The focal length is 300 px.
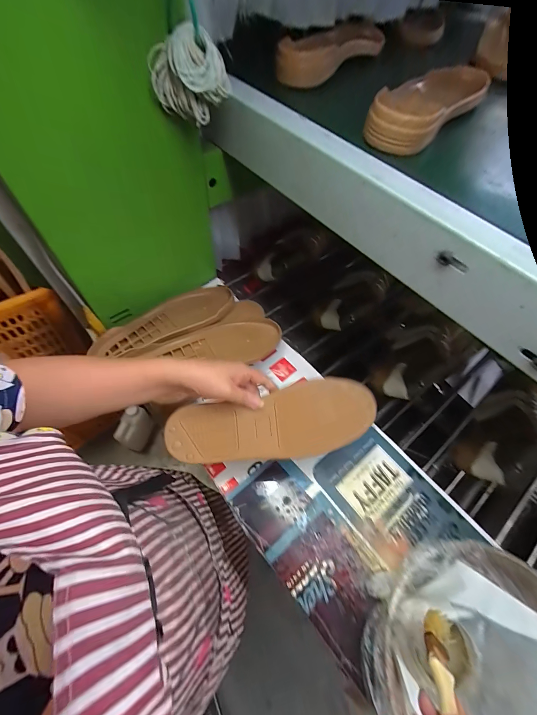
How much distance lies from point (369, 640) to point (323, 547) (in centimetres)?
11.1

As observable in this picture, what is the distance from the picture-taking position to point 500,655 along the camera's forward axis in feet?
1.06

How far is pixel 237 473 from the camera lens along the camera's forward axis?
0.48m

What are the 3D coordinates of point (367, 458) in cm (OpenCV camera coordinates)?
(16.6, 17.1, 50.3)

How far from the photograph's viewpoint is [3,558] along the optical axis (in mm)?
167

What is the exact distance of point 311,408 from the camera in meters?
0.42

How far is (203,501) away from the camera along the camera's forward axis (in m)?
0.50

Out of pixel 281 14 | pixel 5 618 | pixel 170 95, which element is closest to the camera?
pixel 5 618

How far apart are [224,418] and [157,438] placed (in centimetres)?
105.3

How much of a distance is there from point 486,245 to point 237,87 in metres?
0.37

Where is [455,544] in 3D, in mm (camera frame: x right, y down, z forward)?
(255, 255, 406)

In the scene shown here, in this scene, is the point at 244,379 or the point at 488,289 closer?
the point at 488,289

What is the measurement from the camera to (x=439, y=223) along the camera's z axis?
27.7 centimetres

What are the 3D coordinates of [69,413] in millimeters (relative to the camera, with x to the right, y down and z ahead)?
(-240, 68, 359)

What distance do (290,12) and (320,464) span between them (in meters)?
0.72

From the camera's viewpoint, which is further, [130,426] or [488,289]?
[130,426]

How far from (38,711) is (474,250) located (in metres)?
0.42

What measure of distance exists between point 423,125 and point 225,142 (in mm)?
275

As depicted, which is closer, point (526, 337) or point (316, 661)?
point (526, 337)

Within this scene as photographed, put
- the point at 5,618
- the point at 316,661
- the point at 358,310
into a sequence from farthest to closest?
the point at 316,661 > the point at 358,310 > the point at 5,618

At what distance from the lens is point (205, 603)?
1.003ft

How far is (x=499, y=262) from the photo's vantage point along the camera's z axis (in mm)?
263

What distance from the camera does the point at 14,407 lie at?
10.76 inches
